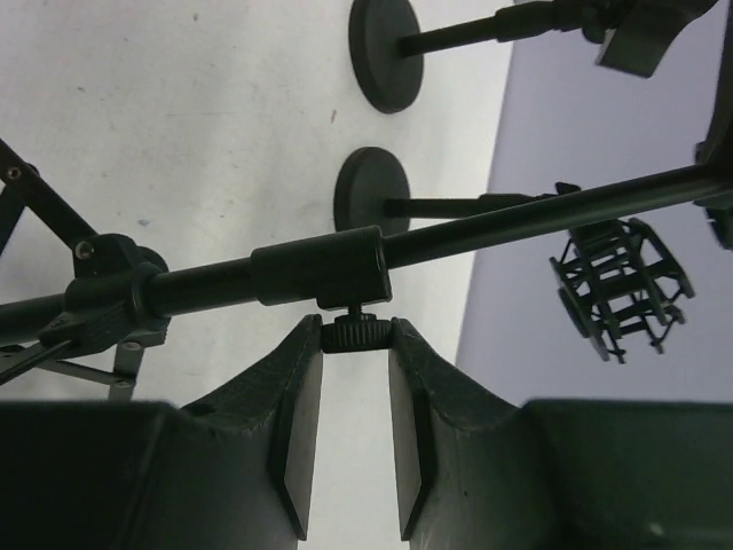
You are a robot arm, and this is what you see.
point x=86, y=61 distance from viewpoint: 8.3 inches
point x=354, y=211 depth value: 14.8 inches
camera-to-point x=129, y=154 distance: 9.2 inches
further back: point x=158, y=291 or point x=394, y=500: point x=394, y=500
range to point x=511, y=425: 1.5 inches
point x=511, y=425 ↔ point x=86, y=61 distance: 9.9 inches
